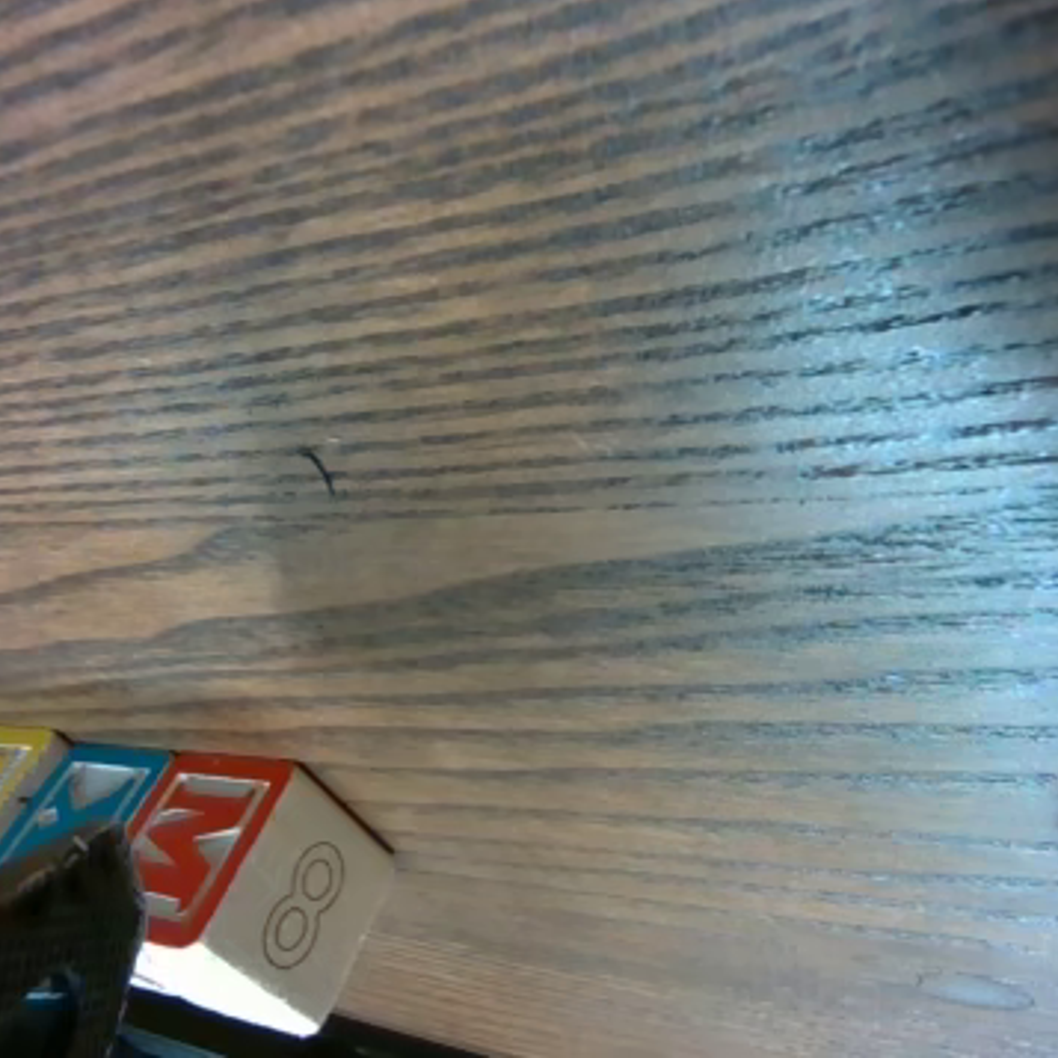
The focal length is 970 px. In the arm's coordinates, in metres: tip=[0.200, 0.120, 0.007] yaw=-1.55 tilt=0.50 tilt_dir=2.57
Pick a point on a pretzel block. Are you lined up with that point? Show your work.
Pretzel block: pixel (268, 869)
Spot straight below the gripper: (646, 719)
Error right in the picture ~ -0.053 m
Error up in the picture ~ -0.048 m
Picture right, in the arm's axes = (cos(yaw), sin(yaw)) = (cos(-1.55), sin(-1.55)) = (0.021, -1.000)
Picture up, in the arm's axes = (-sin(yaw), cos(yaw)) = (1.000, 0.021)
Move = error right * picture right + error up * picture up = -0.053 * (0.021, -1.000) + (-0.048) * (1.000, 0.021) = (-0.049, 0.052) m
New position = tip + move = (0.200, 0.120) + (-0.049, 0.052) = (0.151, 0.172) m
Distance to move = sqrt((-0.049)**2 + 0.052**2) = 0.071 m
Lined up (within 0.02 m)? 0.071 >= 0.02, so no
